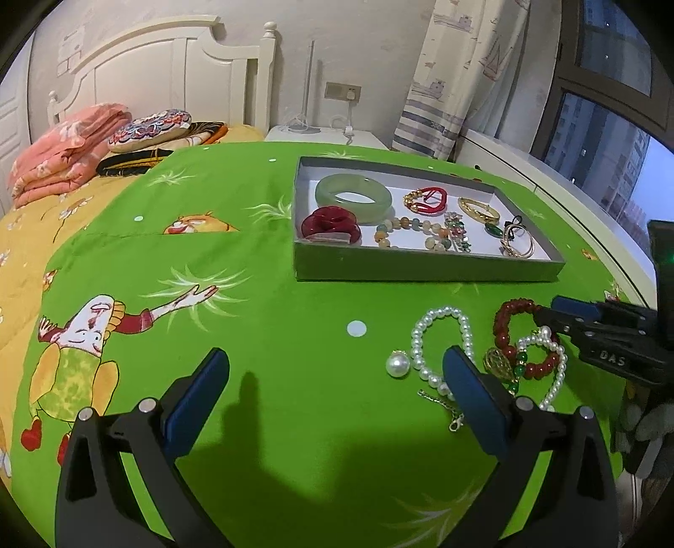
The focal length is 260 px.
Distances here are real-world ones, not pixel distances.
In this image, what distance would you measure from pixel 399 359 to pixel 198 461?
4.71 inches

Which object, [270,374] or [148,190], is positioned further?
[148,190]

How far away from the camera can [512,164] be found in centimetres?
55.8

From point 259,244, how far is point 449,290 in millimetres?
157

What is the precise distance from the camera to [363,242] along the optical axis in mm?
218

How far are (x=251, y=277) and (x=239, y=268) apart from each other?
14 millimetres

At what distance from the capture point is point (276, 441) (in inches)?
4.14

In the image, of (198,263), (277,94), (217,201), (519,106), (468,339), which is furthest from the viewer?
(277,94)

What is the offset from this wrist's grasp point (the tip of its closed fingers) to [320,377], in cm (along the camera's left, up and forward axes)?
(0.8, -2.0, 0.3)

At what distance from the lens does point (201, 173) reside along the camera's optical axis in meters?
0.294

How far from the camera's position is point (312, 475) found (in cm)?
9.5

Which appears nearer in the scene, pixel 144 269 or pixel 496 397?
pixel 496 397

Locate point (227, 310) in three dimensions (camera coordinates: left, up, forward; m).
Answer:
(0.069, -0.021, 0.155)

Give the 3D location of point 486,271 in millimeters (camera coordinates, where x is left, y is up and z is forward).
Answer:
(-128, 5, 196)

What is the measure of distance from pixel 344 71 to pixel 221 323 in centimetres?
131.5

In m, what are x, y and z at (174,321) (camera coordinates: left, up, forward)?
(0.104, -0.028, 0.141)

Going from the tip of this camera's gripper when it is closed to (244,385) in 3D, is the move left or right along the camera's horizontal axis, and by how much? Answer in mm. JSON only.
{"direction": "left", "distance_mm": 48}

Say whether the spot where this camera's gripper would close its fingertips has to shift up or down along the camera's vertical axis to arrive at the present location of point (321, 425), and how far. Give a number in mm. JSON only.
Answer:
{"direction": "down", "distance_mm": 39}

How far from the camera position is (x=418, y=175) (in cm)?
30.6

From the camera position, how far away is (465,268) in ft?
0.621

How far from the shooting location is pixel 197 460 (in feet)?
0.290

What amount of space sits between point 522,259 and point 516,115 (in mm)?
984

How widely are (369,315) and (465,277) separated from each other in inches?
3.70

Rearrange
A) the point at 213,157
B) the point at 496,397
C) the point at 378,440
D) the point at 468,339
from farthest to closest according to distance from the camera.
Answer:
the point at 213,157
the point at 468,339
the point at 378,440
the point at 496,397

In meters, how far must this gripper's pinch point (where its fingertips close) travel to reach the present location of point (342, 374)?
0.020

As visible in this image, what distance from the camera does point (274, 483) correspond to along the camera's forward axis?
0.294 ft

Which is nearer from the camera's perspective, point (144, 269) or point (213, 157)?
point (144, 269)
